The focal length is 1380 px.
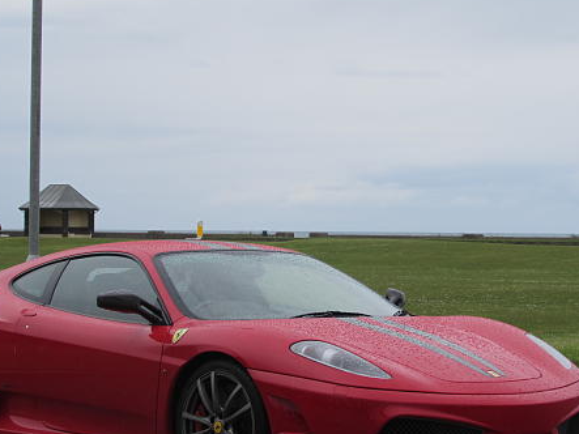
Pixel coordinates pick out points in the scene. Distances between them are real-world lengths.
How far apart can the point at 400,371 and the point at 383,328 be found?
734mm

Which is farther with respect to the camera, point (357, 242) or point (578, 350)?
point (357, 242)

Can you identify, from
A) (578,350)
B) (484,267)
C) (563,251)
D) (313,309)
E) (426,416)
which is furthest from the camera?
(563,251)

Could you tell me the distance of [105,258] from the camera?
28.4 feet

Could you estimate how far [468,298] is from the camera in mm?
32829

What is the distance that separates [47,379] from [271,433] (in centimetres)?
185

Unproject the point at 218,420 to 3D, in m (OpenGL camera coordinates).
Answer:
(-0.38, -1.08, -7.31)

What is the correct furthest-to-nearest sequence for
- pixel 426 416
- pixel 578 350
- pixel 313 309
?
pixel 578 350 → pixel 313 309 → pixel 426 416

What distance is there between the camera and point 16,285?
29.6ft

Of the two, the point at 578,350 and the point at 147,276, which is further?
the point at 578,350

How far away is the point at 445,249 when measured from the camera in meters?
68.1

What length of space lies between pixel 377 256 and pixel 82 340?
5596 centimetres

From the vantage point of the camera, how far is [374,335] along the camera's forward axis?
755 centimetres

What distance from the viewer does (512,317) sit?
85.9 feet

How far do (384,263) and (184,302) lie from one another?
5038 centimetres

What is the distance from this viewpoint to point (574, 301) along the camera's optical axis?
32.4 m

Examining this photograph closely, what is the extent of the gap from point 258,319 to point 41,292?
1750mm

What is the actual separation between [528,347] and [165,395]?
6.98 ft

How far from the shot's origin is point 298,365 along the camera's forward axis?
279 inches

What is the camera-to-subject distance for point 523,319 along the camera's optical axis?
83.5 feet

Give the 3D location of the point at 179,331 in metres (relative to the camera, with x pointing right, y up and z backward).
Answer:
(-0.61, -0.64, -7.68)

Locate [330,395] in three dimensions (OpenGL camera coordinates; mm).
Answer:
(204, -900, -6942)

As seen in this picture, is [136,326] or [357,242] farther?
[357,242]
